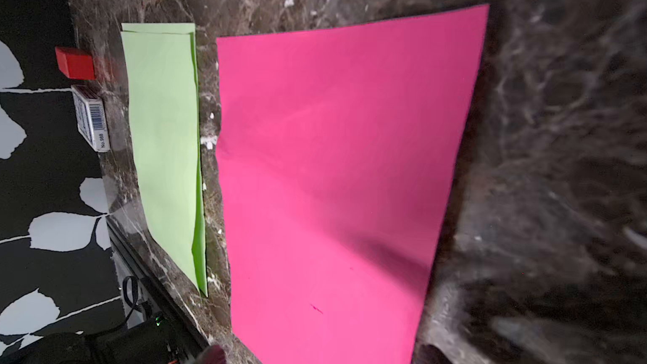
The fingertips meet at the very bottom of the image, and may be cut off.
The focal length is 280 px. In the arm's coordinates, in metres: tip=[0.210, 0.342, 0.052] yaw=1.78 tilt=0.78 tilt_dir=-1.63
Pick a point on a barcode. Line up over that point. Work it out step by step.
Barcode: pixel (97, 122)
Spot straight below the gripper: (382, 301)
Gap right in the picture ≈ -0.430 m
Gap up in the picture ≈ 0.056 m
Picture right, in the arm's axes = (cos(yaw), sin(yaw)) = (cos(1.78), sin(1.78)) = (-0.208, 0.978)
Picture up, in the arm's axes = (-sin(yaw), cos(yaw)) = (-0.978, -0.208)
Move = gap right * picture right + gap up * picture up = -0.430 * (-0.208, 0.978) + 0.056 * (-0.978, -0.208) = (0.035, -0.432) m
Target = tip + move = (0.210, 0.342) + (0.035, -0.432) = (0.245, -0.090) m
Length of the move = sqrt(0.035^2 + (-0.432)^2) = 0.433 m
Lined up already (within 0.02 m)? 0.433 >= 0.02, so no
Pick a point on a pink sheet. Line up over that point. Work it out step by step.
Pink sheet: pixel (346, 103)
Spot straight below the gripper: (382, 301)
Gap right in the picture ≈ -0.022 m
Gap up in the picture ≈ 0.076 m
Picture right, in the arm's axes = (cos(yaw), sin(yaw)) = (cos(1.78), sin(1.78)) = (-0.208, 0.978)
Picture up, in the arm's axes = (-sin(yaw), cos(yaw)) = (-0.978, -0.208)
Move = gap right * picture right + gap up * picture up = -0.022 * (-0.208, 0.978) + 0.076 * (-0.978, -0.208) = (-0.070, -0.037) m
Target = tip + move = (0.210, 0.342) + (-0.070, -0.037) = (0.140, 0.305) m
Length of the move = sqrt((-0.070)^2 + (-0.037)^2) = 0.079 m
Lined up already (within 0.02 m)? 0.079 >= 0.02, so no
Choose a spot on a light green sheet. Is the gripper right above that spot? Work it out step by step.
Light green sheet: pixel (159, 45)
Spot straight below the gripper: (382, 301)
Gap right in the picture ≈ -0.205 m
Gap up in the picture ≈ 0.118 m
Picture right, in the arm's axes = (cos(yaw), sin(yaw)) = (cos(1.78), sin(1.78)) = (-0.208, 0.978)
Picture up, in the arm's axes = (-sin(yaw), cos(yaw)) = (-0.978, -0.208)
Move = gap right * picture right + gap up * picture up = -0.205 * (-0.208, 0.978) + 0.118 * (-0.978, -0.208) = (-0.073, -0.225) m
Target = tip + move = (0.210, 0.342) + (-0.073, -0.225) = (0.137, 0.117) m
Length of the move = sqrt((-0.073)^2 + (-0.225)^2) = 0.237 m
Lined up (within 0.02 m)? 0.237 >= 0.02, so no
